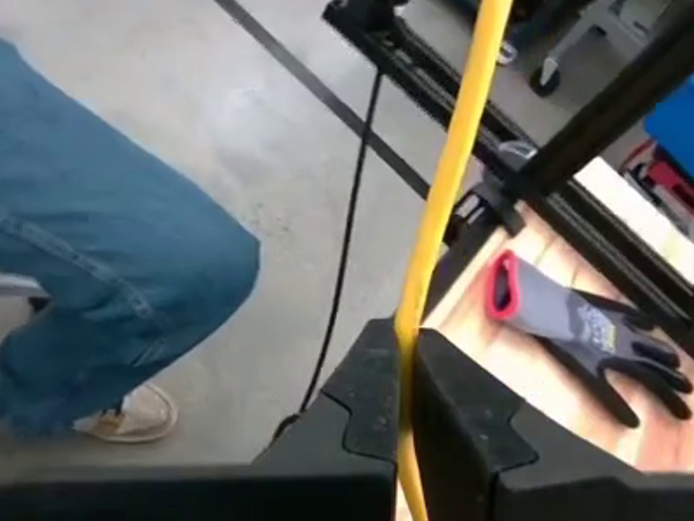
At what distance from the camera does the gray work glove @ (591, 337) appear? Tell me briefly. From the viewpoint of this photo, the gray work glove @ (591, 337) is 487 mm away.
